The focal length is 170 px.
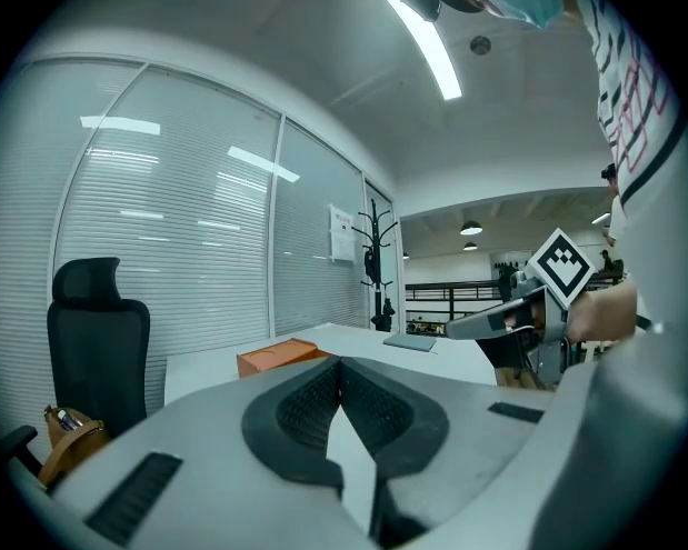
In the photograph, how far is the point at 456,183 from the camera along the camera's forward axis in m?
2.088

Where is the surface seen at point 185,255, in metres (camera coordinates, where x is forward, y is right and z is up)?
(0.587, -0.721, 0.093)

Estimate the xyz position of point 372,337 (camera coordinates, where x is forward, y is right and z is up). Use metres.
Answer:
(0.920, 0.166, -0.356)

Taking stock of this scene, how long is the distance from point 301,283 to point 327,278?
9.79 inches

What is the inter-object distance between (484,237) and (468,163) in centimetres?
208.2

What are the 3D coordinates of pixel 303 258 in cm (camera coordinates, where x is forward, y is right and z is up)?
(113.5, -27.6, 11.6)

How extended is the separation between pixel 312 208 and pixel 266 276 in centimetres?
63.2

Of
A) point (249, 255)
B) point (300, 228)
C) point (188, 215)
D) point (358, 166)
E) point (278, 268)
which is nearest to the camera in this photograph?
point (188, 215)

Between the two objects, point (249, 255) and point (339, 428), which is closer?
point (339, 428)

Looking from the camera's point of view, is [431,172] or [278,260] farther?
[431,172]

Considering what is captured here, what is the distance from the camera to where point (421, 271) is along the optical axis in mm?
4126

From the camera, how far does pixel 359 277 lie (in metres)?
1.639

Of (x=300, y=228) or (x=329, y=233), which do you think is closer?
(x=300, y=228)

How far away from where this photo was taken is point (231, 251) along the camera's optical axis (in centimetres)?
76.5

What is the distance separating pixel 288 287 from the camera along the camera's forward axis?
1.026m

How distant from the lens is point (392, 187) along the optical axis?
255.6 cm

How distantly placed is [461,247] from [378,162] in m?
2.780

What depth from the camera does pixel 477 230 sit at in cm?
312.3

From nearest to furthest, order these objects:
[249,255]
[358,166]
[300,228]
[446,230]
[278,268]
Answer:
1. [249,255]
2. [278,268]
3. [300,228]
4. [358,166]
5. [446,230]

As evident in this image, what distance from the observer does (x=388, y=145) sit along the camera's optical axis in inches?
92.37

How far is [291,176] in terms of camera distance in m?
1.067

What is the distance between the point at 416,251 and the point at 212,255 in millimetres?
4152

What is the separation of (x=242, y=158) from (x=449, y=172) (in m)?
2.746
